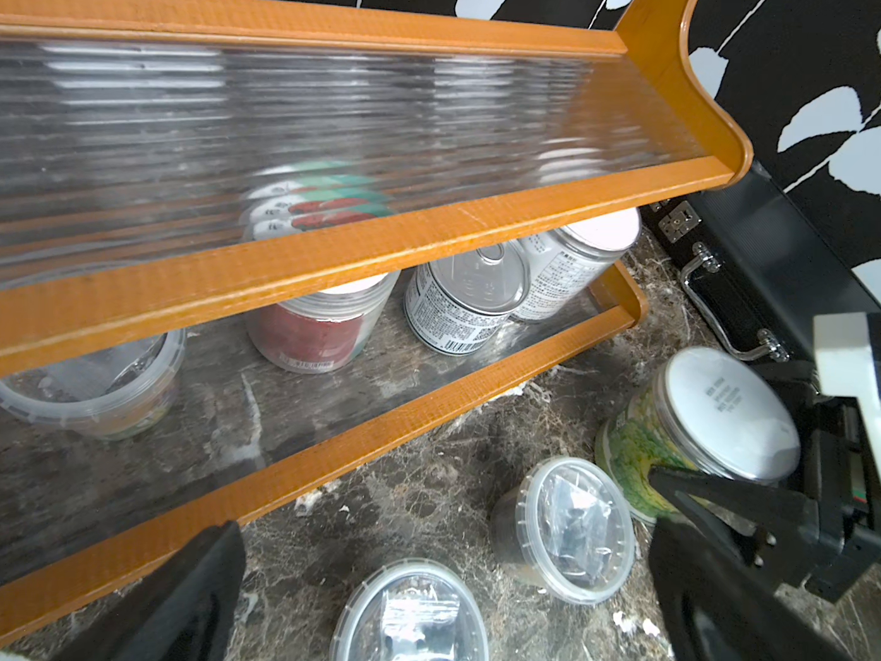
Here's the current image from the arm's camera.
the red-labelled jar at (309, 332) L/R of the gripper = Left
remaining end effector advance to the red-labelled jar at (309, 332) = 13 cm
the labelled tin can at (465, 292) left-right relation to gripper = Right
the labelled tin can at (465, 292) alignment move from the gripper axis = 1 cm to the right, 3 cm down
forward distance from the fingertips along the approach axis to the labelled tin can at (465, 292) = 18 cm
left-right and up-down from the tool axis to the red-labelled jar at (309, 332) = 7 cm to the left, 3 cm down
